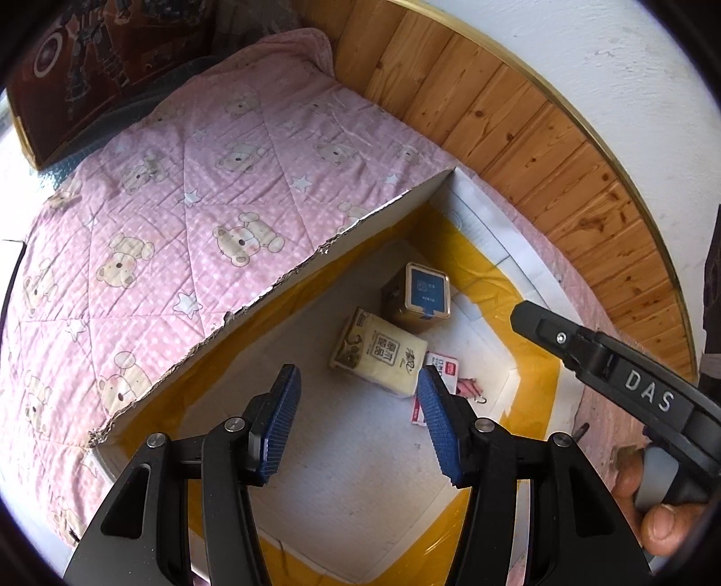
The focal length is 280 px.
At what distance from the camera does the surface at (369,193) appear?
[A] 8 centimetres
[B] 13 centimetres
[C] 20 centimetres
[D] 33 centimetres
D
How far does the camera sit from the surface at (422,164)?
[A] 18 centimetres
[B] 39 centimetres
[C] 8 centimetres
B
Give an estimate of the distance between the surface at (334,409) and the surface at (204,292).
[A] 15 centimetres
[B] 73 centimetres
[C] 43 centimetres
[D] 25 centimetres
A
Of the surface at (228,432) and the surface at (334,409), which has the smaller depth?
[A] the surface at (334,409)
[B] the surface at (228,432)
B
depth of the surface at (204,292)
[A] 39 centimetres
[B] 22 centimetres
B
